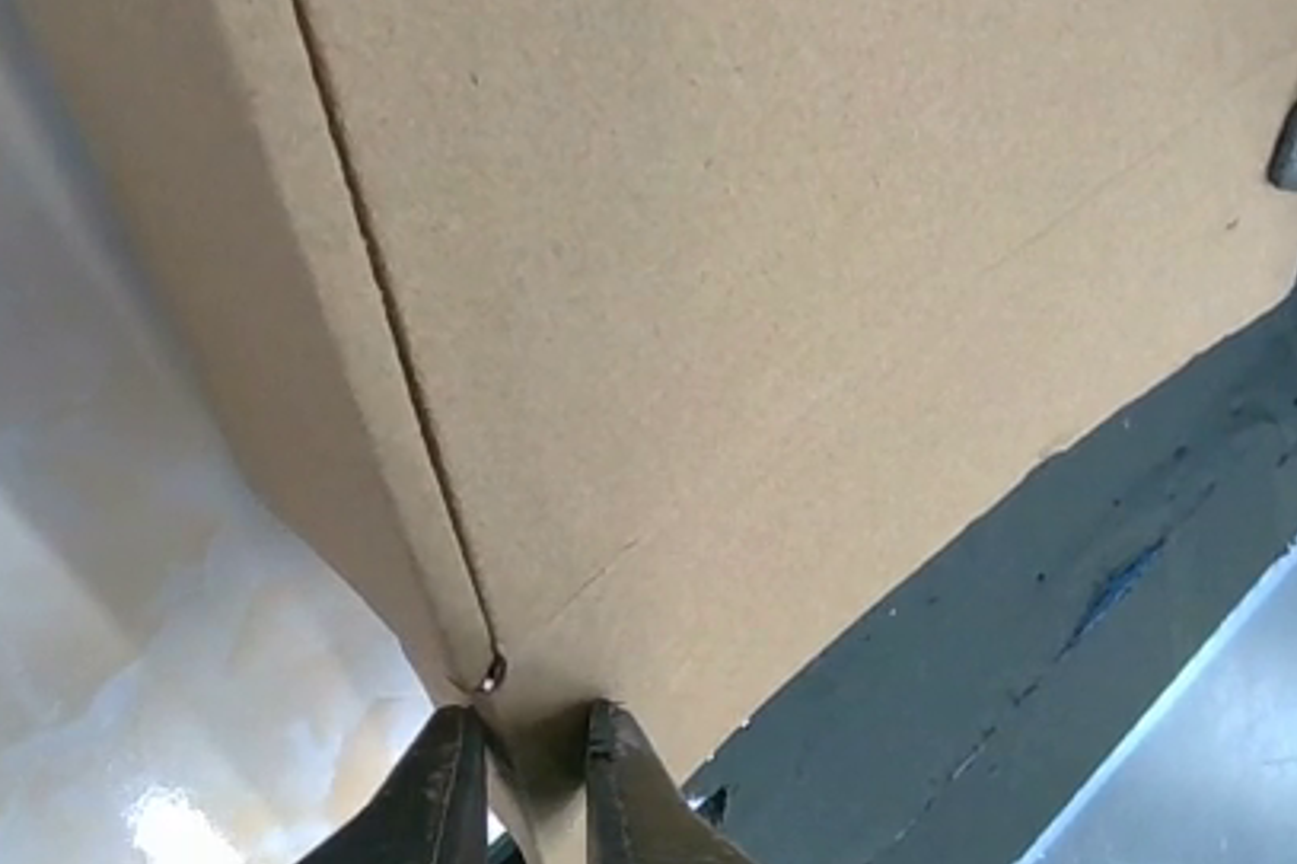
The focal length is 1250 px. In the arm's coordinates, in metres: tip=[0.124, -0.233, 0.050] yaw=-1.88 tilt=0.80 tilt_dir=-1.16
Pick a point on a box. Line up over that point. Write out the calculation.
Box: pixel (645, 208)
Spot straight below the gripper: (362, 628)
Gap right in the picture ~ 0.000 m
Gap up in the picture ~ 0.062 m
Picture right, in the arm's axes = (cos(yaw), sin(yaw)) = (cos(-1.88), sin(-1.88)) = (-0.304, -0.953)
Picture up, in the arm's axes = (-sin(yaw), cos(yaw)) = (0.953, -0.304)
Move = gap right * picture right + gap up * picture up = 0.000 * (-0.304, -0.953) + 0.062 * (0.953, -0.304) = (0.059, -0.019) m
Target = tip + move = (0.124, -0.233) + (0.059, -0.019) = (0.183, -0.252) m
Distance to move = sqrt(0.059**2 + (-0.019)**2) = 0.062 m
Lined up to begin with (within 0.02 m)? 0.062 >= 0.02, so no
